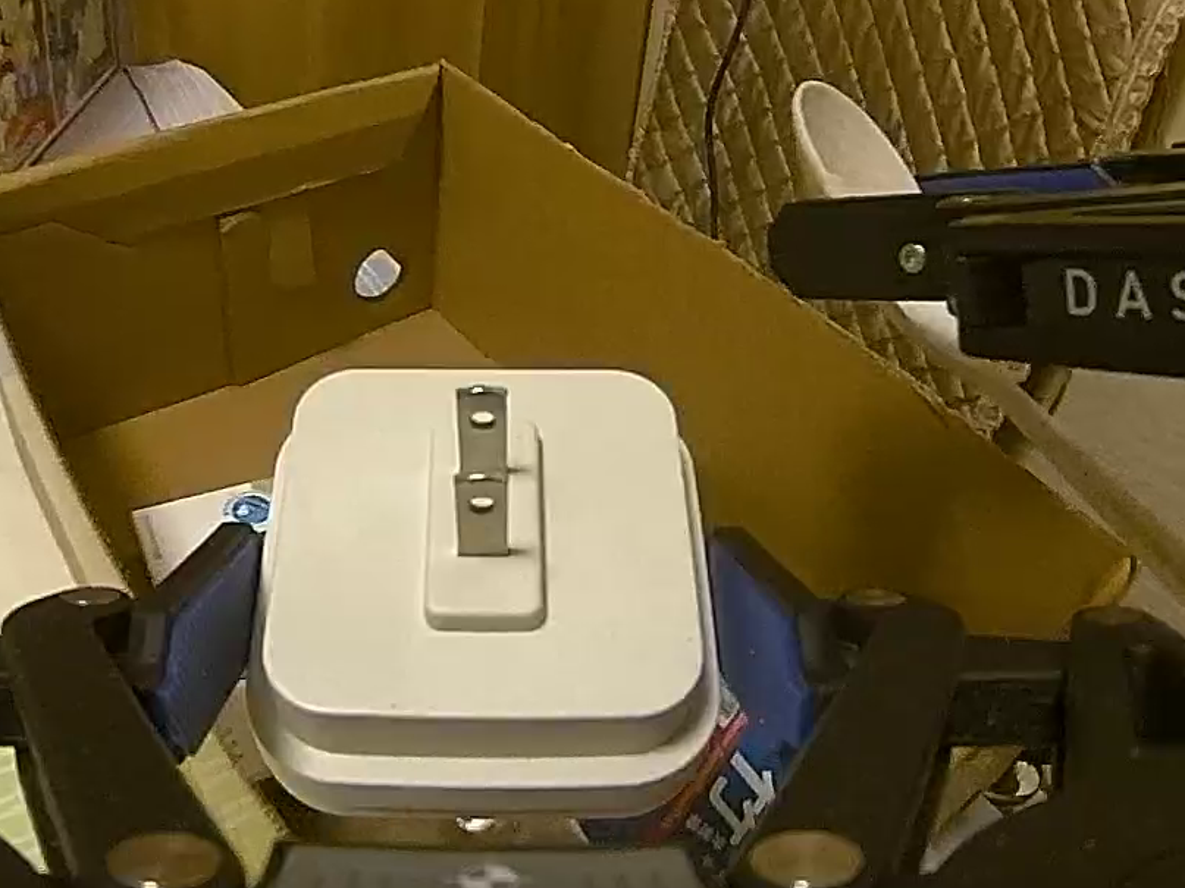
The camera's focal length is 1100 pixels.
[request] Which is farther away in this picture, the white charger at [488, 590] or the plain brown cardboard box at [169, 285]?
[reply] the plain brown cardboard box
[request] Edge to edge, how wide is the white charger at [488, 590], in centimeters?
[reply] around 5.5 centimeters
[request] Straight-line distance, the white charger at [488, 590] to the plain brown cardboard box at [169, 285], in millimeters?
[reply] around 322 millimeters
